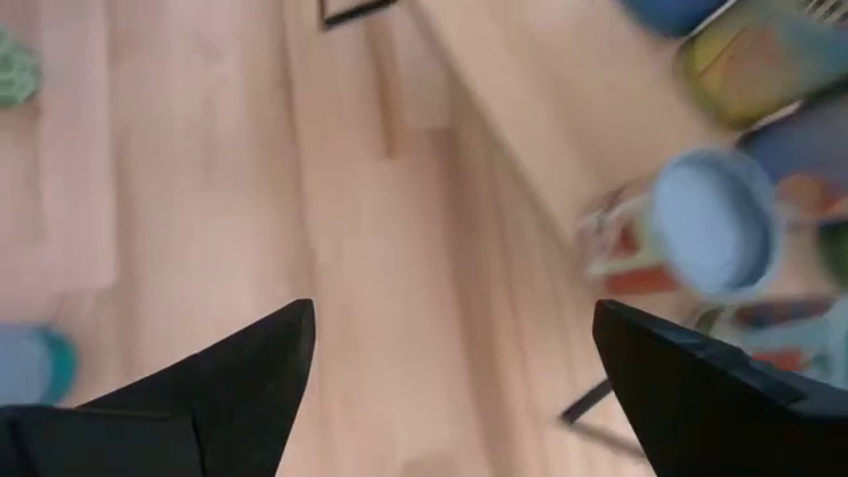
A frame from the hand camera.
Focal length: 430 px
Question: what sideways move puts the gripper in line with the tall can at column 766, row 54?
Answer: Roughly 6.3 inches right for the tall can at column 766, row 54.

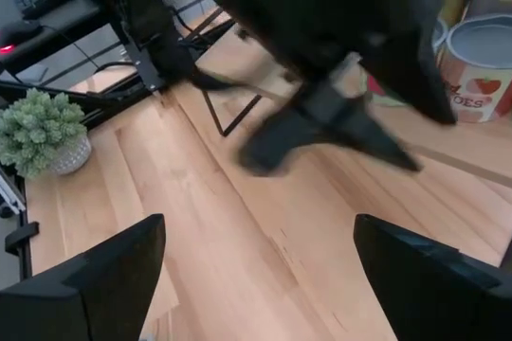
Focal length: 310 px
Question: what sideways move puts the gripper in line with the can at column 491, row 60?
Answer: Roughly 6.9 inches right for the can at column 491, row 60.

